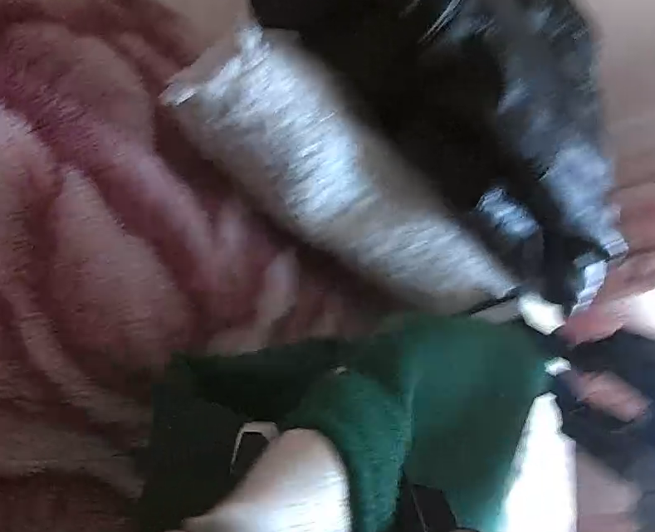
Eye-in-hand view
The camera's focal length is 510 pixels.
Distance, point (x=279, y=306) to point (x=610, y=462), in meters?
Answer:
Around 0.251 meters.
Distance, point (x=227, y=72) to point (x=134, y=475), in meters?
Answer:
Around 0.161 meters.
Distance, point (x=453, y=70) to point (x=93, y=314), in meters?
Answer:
Around 0.184 meters.
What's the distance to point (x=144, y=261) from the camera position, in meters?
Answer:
Around 0.202 meters.
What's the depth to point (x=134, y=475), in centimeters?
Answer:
Around 16.7 centimeters.
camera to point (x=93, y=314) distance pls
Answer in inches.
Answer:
Around 6.9 inches.
